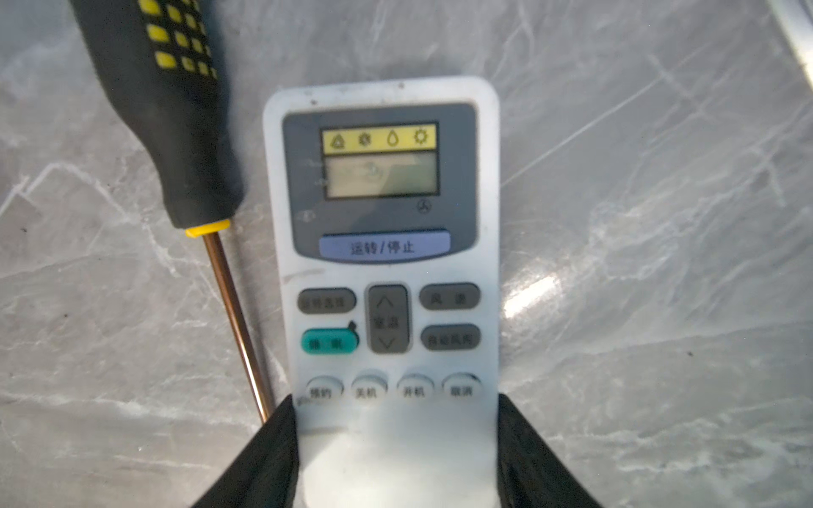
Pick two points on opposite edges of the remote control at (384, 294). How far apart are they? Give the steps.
Real span ≈ 6.0 cm
Endpoints: (281, 296), (500, 292)
Span in the image = √((500 - 281)² + (296 - 292)²) = 219 px
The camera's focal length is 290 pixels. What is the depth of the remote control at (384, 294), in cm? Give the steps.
Depth = focal length · real span / span in the image = 290 · 6.0 / 219 = 7.9 cm
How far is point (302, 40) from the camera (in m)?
0.089
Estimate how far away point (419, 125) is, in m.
0.072
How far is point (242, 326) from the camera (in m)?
0.108
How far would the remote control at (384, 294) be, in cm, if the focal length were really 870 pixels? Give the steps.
Depth = focal length · real span / span in the image = 870 · 6.0 / 219 = 23.8 cm
